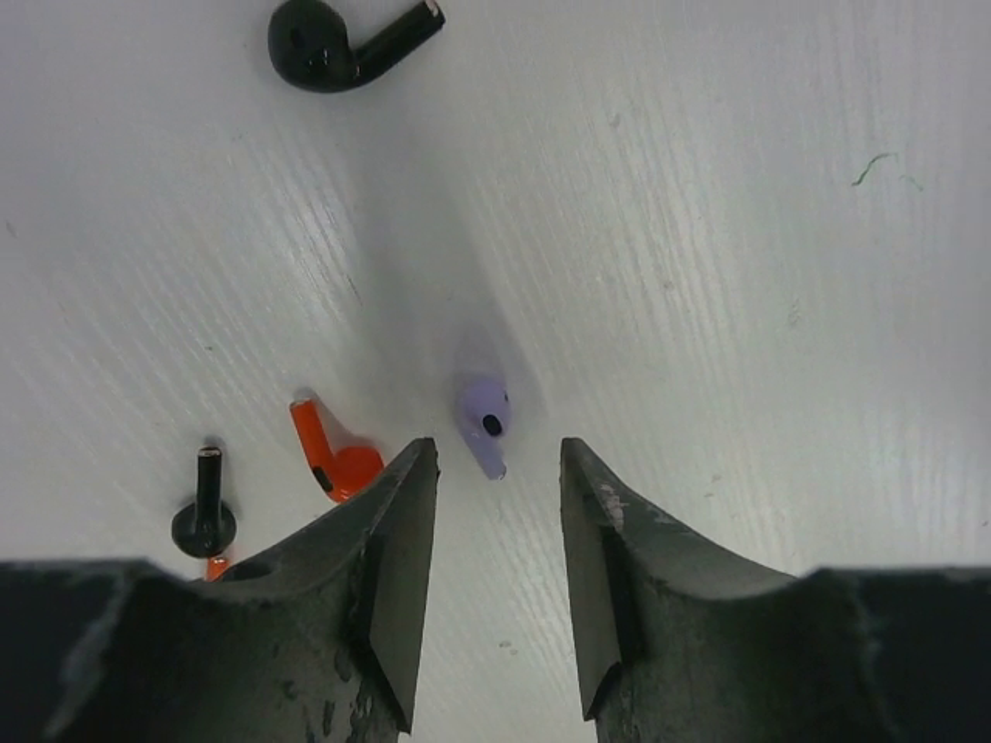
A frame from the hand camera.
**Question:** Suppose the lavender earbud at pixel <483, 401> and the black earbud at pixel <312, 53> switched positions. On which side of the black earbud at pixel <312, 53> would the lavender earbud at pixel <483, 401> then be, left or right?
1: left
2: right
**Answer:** 1

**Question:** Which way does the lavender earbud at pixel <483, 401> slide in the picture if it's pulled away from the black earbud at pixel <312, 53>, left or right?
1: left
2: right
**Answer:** 2

